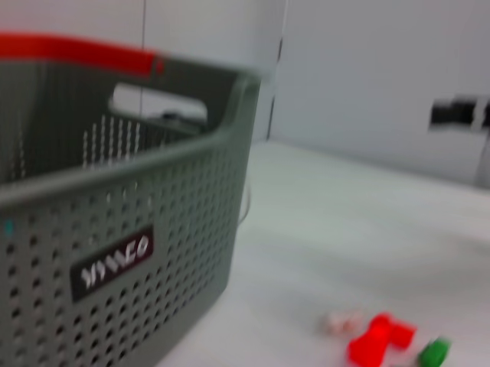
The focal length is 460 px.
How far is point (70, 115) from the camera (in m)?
0.469
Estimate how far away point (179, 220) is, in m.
0.289
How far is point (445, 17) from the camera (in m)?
0.782
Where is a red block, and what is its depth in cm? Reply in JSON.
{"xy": [402, 332], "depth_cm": 36.6}
